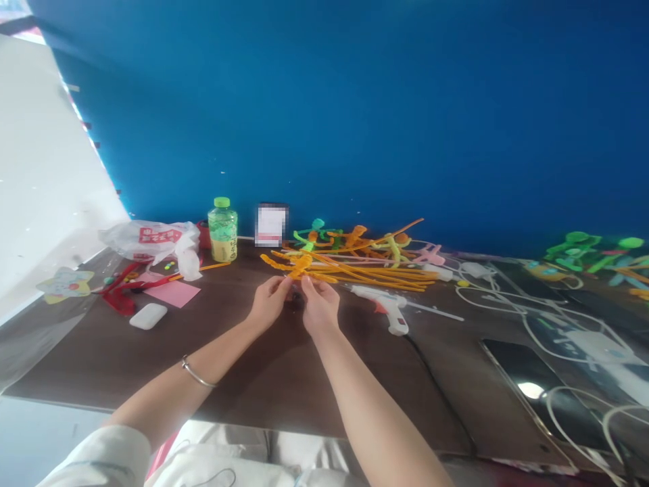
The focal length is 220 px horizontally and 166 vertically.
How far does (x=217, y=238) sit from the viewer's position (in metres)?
0.42

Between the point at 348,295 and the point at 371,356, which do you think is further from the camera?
the point at 348,295

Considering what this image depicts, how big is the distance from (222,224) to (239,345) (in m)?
0.29

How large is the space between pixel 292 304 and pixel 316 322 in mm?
92

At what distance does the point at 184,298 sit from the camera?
0.36 meters

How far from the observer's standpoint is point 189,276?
36.6 cm

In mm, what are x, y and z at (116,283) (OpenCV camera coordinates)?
(-415, 111, 335)

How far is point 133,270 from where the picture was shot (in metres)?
0.38

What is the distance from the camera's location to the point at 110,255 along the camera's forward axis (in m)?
0.35

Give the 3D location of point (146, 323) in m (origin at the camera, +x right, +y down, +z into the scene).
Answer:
(-0.285, 0.176, 0.284)

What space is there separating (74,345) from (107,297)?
0.354ft

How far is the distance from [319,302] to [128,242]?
45.1cm

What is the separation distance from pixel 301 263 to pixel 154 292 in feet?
1.01

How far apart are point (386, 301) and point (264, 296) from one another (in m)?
0.26

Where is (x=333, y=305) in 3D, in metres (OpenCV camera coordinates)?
(0.011, 0.131, 0.367)

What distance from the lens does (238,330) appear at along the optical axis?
0.29 metres

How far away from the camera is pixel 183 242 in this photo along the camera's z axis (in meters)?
0.38

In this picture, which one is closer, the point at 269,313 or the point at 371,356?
the point at 269,313

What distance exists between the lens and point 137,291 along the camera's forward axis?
13.62 inches

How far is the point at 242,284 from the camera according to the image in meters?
0.43
